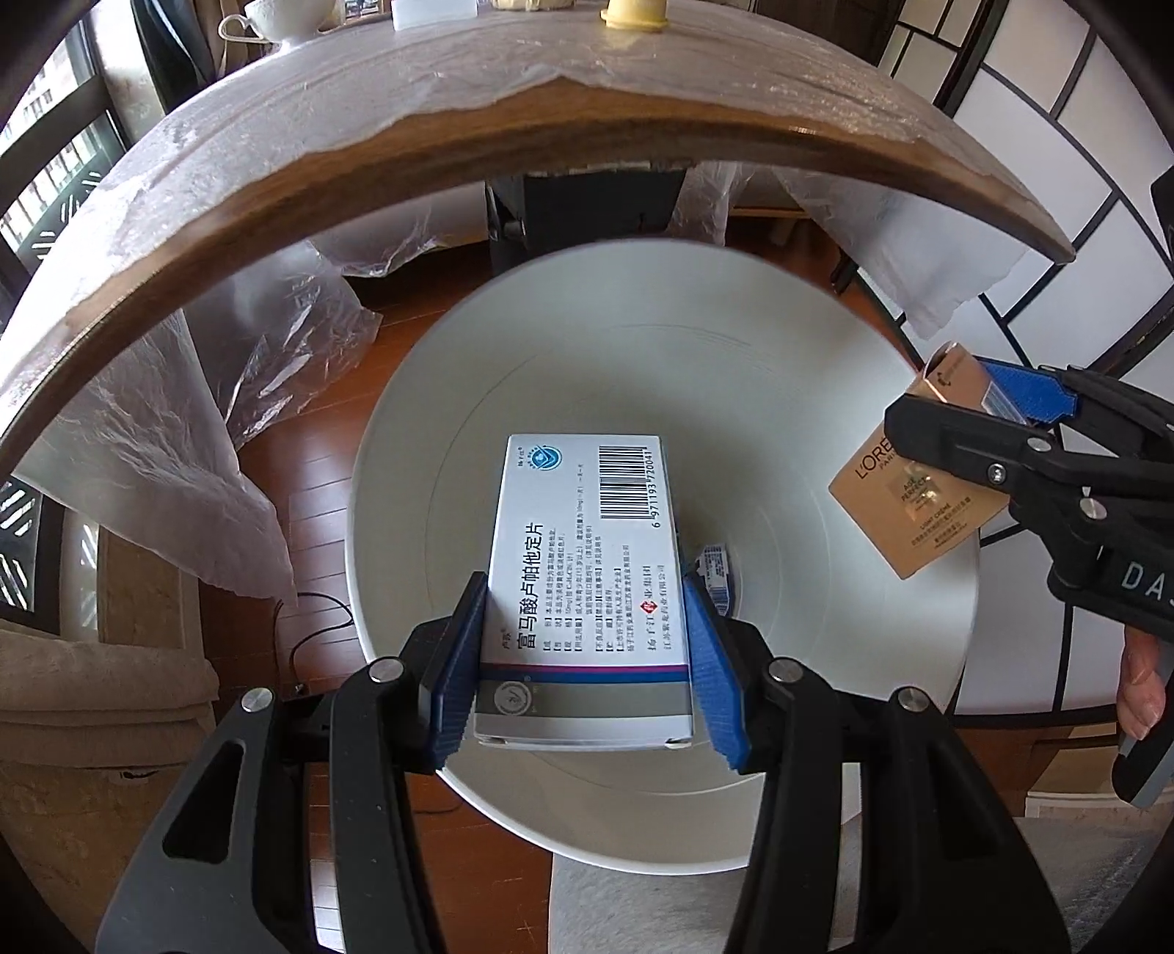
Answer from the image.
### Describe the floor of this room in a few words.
Reddish-brown wooden floorboards.

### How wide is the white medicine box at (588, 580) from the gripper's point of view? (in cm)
4.6 centimeters

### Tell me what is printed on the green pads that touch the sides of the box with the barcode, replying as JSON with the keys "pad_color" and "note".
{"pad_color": "blue", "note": "The pads touching the box are blue, not green, and no print can be seen on them."}

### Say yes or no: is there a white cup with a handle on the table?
Yes, a white cup with a handle is on the table at the upper left.

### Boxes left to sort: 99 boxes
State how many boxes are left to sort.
There are 99 boxes left to sort.

